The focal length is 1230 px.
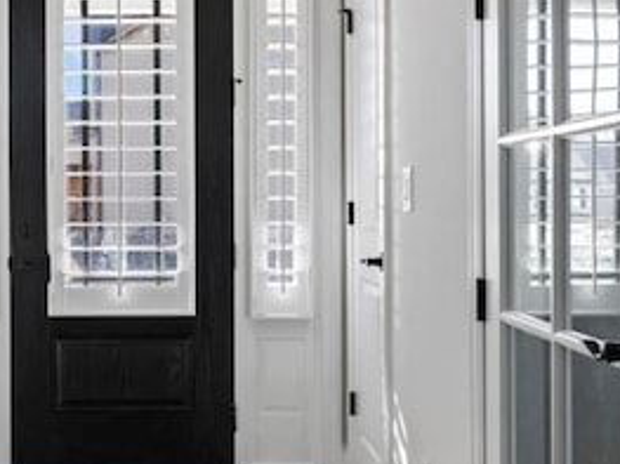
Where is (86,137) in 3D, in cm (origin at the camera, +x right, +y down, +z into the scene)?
(-91, -38, 492)

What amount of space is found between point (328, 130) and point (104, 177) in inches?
36.6

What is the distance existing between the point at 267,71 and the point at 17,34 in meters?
1.03

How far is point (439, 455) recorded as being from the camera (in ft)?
10.7

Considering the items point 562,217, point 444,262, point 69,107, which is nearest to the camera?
point 562,217

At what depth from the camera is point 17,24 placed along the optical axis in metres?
4.88

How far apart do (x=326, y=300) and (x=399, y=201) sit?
1.30 m

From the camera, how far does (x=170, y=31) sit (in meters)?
4.95

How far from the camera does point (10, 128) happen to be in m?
4.89

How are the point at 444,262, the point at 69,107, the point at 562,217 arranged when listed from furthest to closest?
1. the point at 69,107
2. the point at 444,262
3. the point at 562,217

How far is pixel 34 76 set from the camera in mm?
4898

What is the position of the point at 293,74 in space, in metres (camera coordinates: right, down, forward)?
(-0.07, -0.64, 5.02)

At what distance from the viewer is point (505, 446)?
2549 millimetres

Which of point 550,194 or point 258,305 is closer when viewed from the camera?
point 550,194

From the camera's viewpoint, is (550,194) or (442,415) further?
(442,415)

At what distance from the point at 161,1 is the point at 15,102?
2.37ft

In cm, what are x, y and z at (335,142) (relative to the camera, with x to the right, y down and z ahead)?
(10, -36, 502)

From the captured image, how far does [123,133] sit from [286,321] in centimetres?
102

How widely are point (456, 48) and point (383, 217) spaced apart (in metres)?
1.19

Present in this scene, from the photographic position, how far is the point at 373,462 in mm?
4430

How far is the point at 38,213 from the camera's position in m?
4.93

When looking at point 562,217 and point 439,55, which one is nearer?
point 562,217

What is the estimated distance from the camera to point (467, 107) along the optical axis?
2.79 meters
